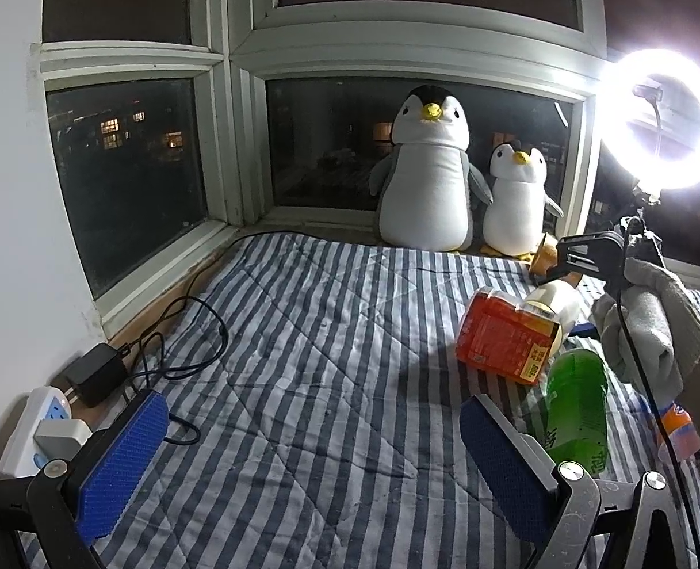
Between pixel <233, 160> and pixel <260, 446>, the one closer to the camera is pixel <260, 446>.
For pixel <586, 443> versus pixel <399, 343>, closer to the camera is pixel <586, 443>.
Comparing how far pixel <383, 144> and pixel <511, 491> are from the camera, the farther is pixel <383, 144>.
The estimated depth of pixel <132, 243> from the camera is 20.0 inches.
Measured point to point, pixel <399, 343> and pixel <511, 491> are 12.9 inches apart.
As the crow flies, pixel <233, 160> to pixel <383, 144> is 12.3 inches.
